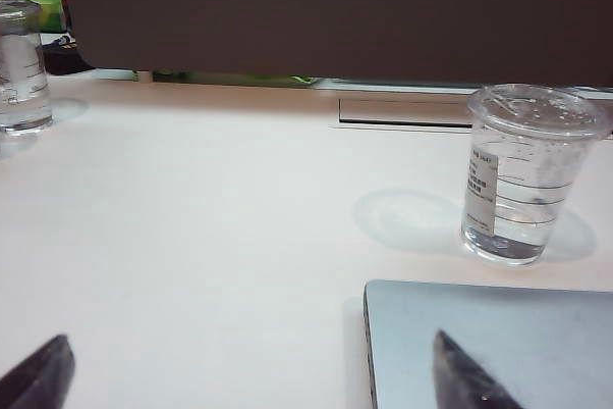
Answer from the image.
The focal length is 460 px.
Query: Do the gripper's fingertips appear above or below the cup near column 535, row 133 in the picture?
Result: below
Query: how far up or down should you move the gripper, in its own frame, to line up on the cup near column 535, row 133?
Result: 5.0 cm down
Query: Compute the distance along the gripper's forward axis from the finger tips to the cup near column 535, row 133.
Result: 21.3 cm
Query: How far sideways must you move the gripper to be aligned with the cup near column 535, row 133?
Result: 16.4 cm right
